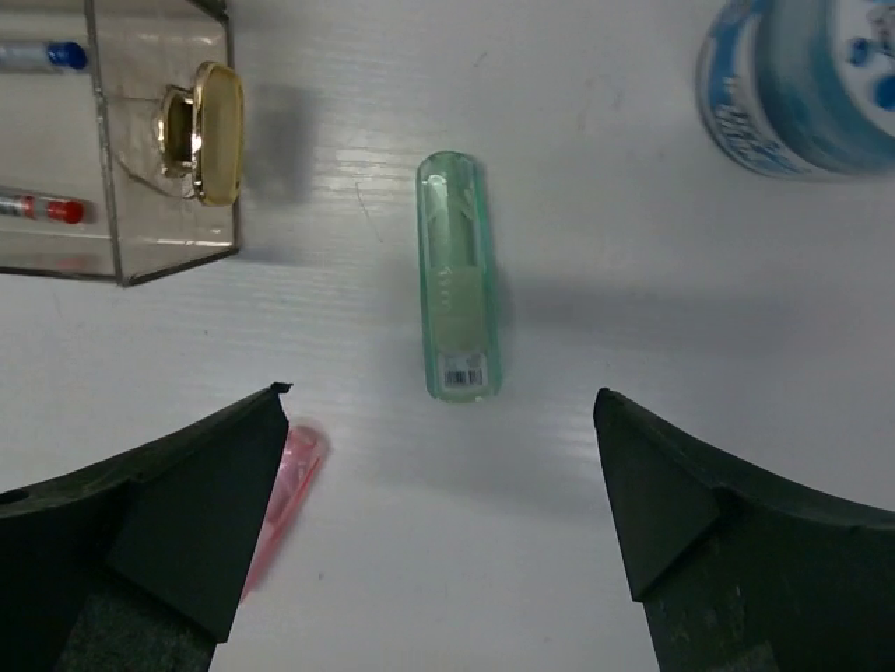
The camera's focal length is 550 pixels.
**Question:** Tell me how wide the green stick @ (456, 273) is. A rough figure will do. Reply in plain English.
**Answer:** I'd put it at 26mm.

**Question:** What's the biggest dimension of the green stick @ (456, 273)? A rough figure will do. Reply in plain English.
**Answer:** Roughly 86mm.

